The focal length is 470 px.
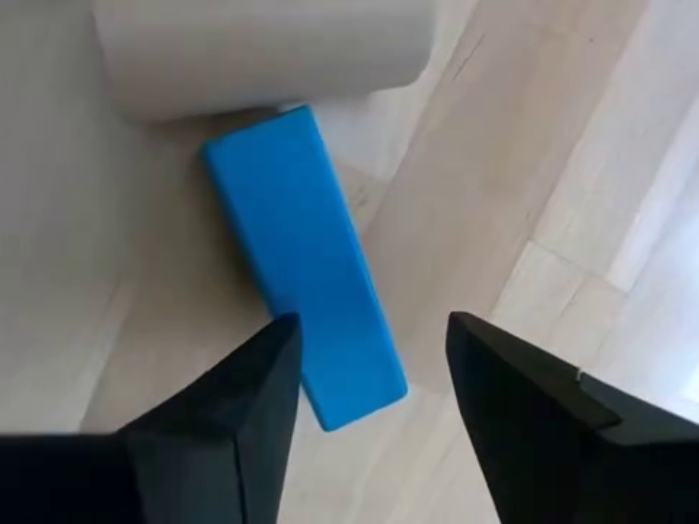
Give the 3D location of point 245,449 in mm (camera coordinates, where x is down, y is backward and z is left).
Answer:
(26, -64, 14)

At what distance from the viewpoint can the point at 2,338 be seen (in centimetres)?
9.9

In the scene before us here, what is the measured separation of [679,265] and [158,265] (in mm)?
159

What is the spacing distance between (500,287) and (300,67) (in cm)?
8.5

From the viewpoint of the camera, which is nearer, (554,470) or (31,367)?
(554,470)

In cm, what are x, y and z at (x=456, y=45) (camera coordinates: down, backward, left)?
(-5.4, -11.9, -2.6)

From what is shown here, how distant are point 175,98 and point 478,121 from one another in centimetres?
7.7

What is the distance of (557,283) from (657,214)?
0.040 metres

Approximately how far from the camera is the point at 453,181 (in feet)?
0.414

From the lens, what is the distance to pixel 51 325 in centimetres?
10.2

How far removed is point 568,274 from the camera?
14.4 centimetres

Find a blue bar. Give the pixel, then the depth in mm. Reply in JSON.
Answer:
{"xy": [300, 262], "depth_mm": 101}

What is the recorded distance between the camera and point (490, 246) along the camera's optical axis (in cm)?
13.4

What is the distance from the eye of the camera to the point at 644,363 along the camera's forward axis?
163 millimetres

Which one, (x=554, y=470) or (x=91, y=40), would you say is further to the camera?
(x=91, y=40)

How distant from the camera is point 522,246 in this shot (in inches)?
5.40

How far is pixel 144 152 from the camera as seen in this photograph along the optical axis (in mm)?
101

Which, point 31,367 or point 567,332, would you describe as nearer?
point 31,367

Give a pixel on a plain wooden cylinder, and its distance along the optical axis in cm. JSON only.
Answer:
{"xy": [265, 53], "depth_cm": 8.2}
